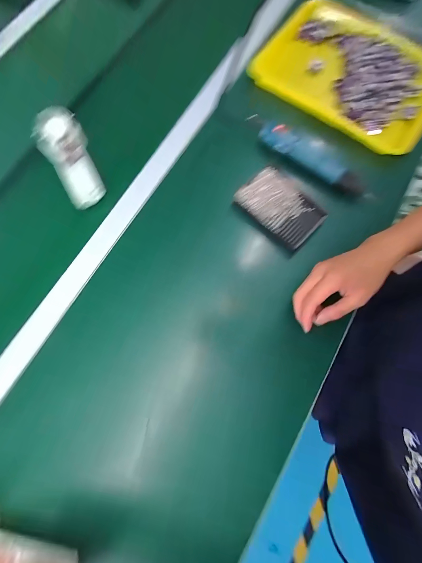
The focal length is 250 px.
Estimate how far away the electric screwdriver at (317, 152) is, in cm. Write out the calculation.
Opposite edges: (246, 118), (374, 197)
Real size across the view ~ 26.8 cm
Size in the image = sqrt((374 - 246)**2 + (197 - 118)**2) = 150 px
Distance from the camera = focal length * real size / size in the image = 250 * 26.8 / 150 = 44.7 cm
